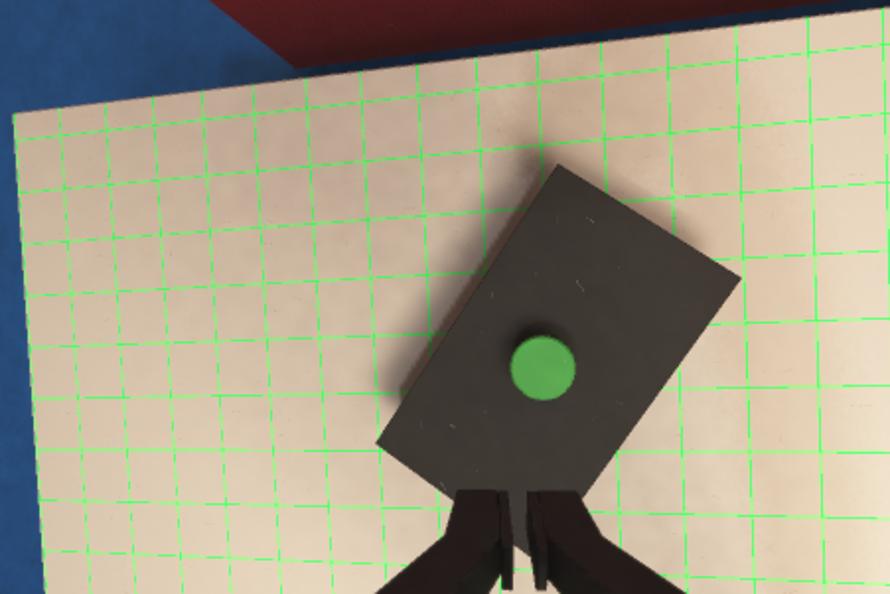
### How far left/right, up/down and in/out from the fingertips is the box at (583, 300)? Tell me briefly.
Go 61 mm right, 7 mm up and 260 mm forward.

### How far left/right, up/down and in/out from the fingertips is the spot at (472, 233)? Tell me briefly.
Go 12 mm left, 45 mm up and 359 mm forward.

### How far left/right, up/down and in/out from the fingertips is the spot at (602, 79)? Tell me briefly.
Go 88 mm right, 163 mm up and 360 mm forward.

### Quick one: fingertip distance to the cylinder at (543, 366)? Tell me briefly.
Close to 239 mm.

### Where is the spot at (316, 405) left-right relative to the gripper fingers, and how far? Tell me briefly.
It's 146 mm left.

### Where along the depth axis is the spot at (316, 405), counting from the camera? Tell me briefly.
About 517 mm.

